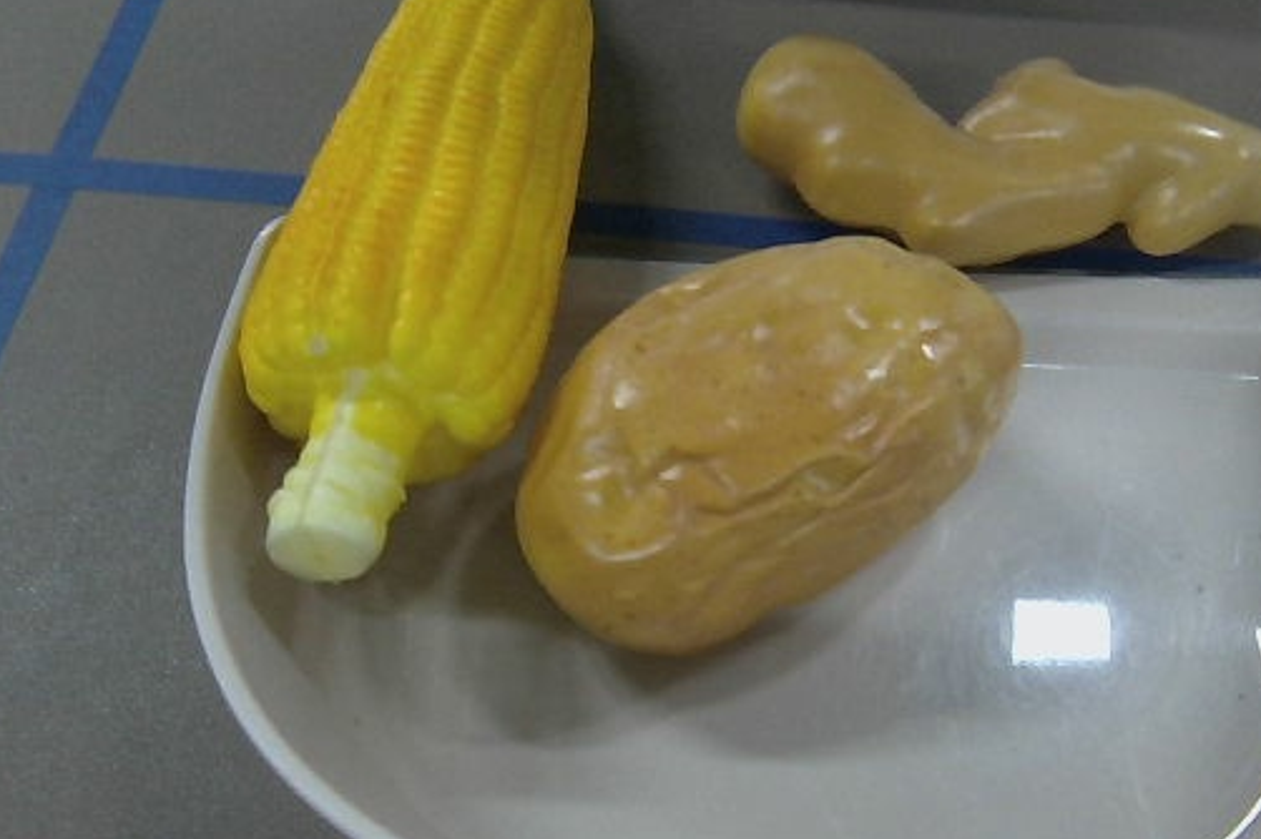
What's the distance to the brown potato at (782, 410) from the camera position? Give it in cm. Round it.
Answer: I'd say 19cm.
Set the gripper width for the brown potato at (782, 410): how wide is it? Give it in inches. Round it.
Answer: Close to 2in.
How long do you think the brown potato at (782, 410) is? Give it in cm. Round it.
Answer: Approximately 9cm.
